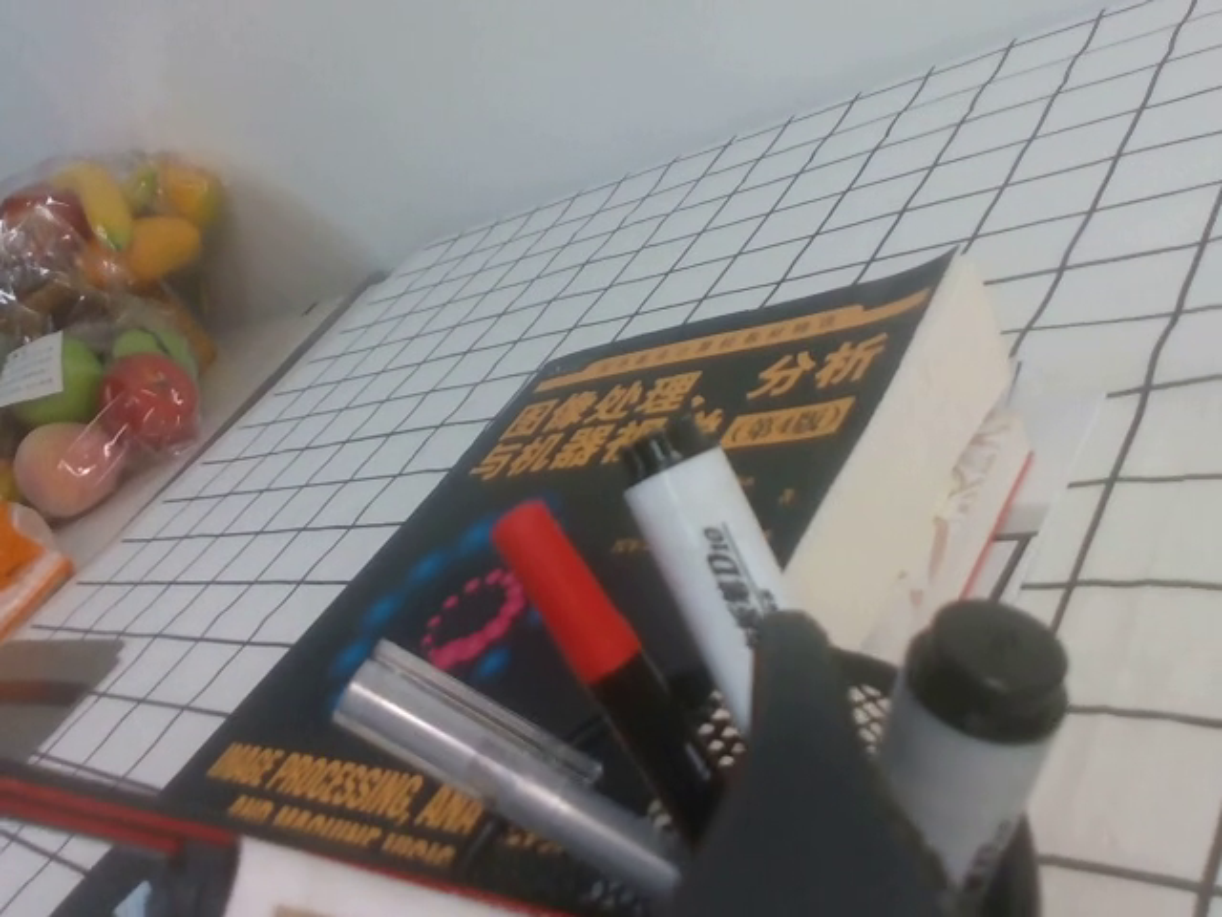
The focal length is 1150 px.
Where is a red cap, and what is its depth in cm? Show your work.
Position in the image: (592, 631)
Edges: (511, 513), (615, 669)
Span in the image = √((615 - 511)² + (669 - 513)²) = 187 px
Real span ≈ 2.6 cm
Depth = focal length × real span / span in the image = 1150 × 2.6 / 187 = 16.0 cm
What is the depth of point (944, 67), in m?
0.651
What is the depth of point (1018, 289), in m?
0.424
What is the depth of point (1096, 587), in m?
0.291
